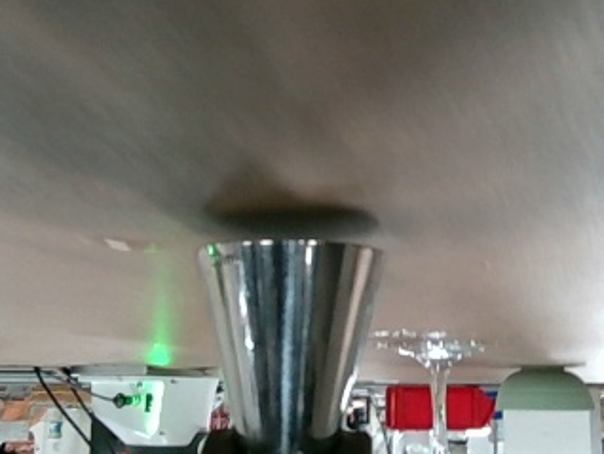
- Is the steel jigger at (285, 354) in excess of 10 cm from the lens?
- Yes
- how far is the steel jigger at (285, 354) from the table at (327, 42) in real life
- Around 8 cm
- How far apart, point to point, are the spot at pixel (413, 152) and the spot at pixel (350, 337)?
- Around 5 cm
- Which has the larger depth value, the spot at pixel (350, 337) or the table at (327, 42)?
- The spot at pixel (350, 337)
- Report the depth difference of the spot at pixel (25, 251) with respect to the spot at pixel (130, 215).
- Around 4 cm
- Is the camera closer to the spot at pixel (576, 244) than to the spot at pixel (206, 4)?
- No
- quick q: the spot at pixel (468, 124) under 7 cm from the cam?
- No
